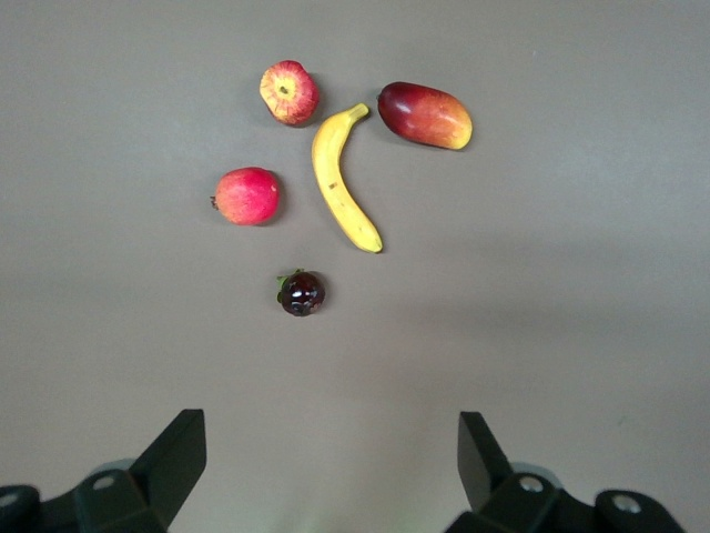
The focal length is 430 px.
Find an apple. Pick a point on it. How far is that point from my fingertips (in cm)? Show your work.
Where the fingertips would meet: pixel (331, 434), depth ≈ 16.4 cm
Apple: pixel (290, 93), depth ≈ 50.3 cm
Forward = object depth - fingertip depth = 50.3 - 16.4 = 33.9 cm
Right of the fingertips ≈ -7.0 cm
Down from the fingertips ≈ -27.0 cm
Straight-line distance = √(forward² + right² + down²) = √(33.9² + (-7.0)² + (-27.0)²) = 43.9 cm
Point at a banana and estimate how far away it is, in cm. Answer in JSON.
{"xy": [331, 136], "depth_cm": 53.5}
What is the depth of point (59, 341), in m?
0.651
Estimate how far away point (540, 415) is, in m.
0.631
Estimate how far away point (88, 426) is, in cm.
67.7
